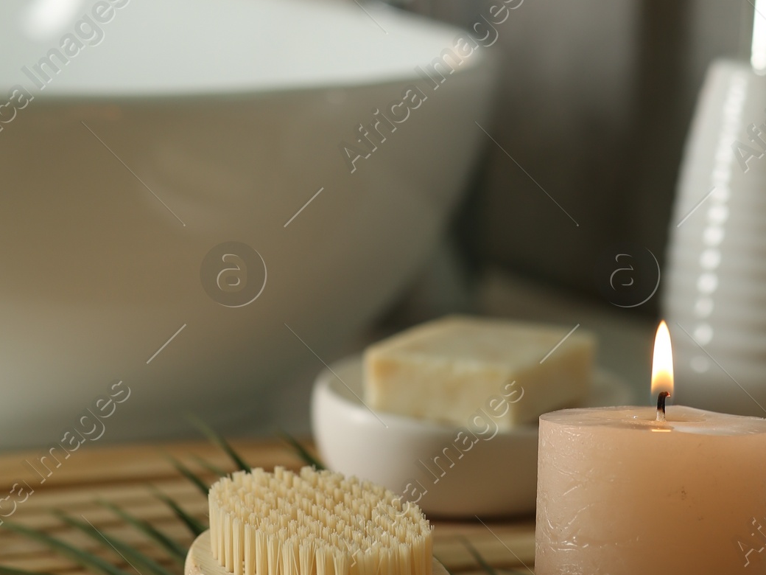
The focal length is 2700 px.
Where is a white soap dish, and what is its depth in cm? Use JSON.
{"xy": [431, 450], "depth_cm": 72.0}
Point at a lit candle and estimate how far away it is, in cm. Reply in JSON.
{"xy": [656, 543], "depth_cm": 59.8}
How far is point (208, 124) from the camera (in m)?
0.801
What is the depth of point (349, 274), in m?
0.862
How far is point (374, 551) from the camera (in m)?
0.596
